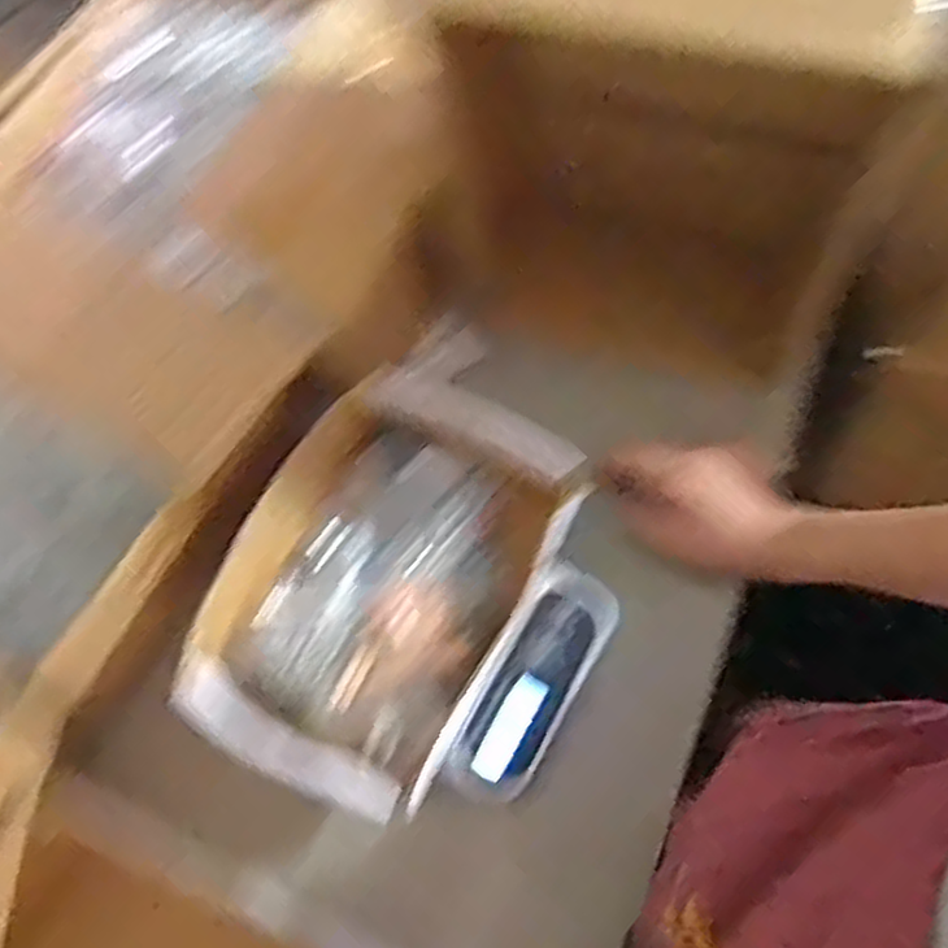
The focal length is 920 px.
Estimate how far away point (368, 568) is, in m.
0.54
